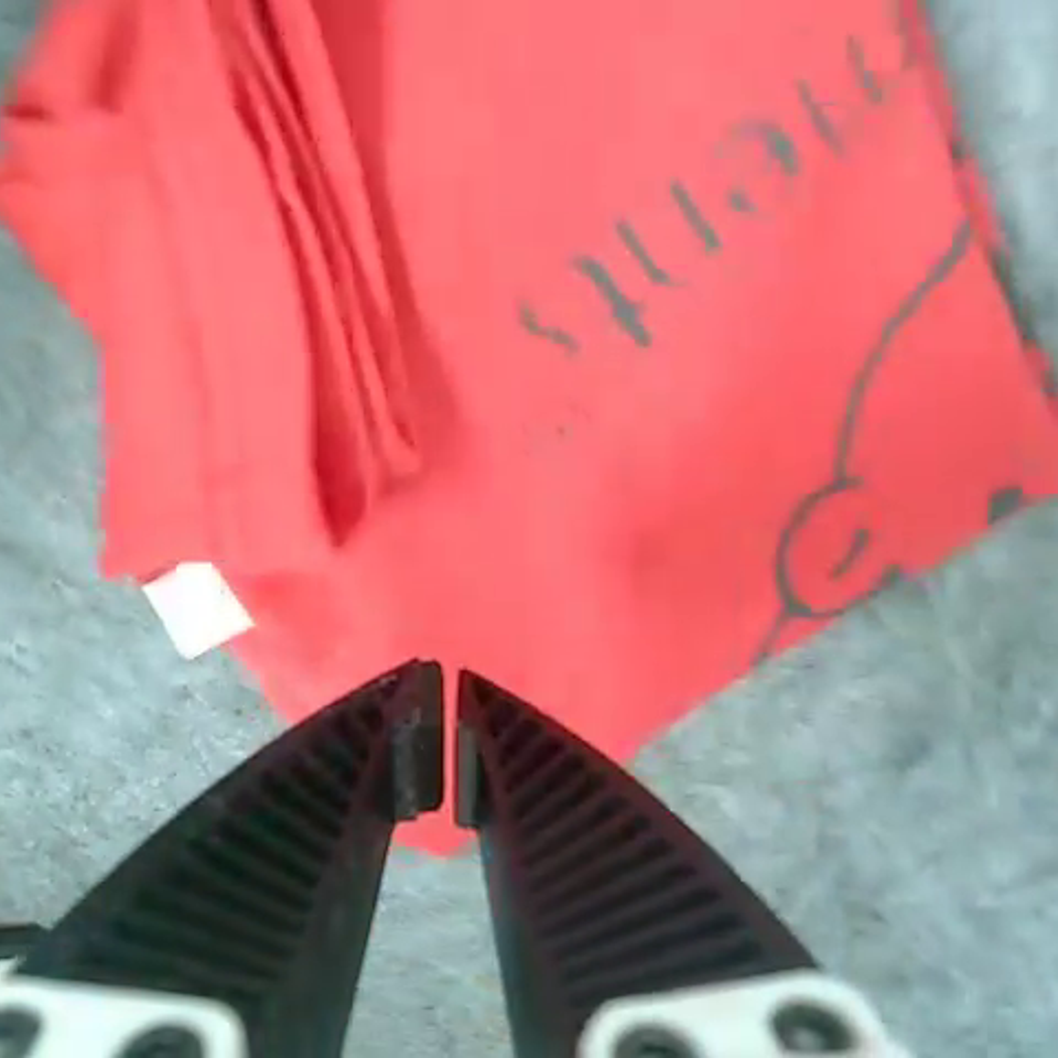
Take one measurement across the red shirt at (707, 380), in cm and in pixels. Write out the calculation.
Real size ≈ 16.9 cm
Opposite edges: (102, 380), (1054, 380)
Size in the image = 1054 − 102 = 952 px
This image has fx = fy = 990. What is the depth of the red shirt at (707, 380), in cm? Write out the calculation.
Distance from the camera = focal length × real size / size in the image = 990 × 16.9 / 952 = 17.6 cm
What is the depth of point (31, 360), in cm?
18.4
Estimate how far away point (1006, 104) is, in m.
0.161
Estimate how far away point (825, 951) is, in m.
0.248
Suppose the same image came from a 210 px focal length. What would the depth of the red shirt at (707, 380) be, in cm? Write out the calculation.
Distance from the camera = focal length × real size / size in the image = 210 × 16.9 / 952 = 3.7 cm
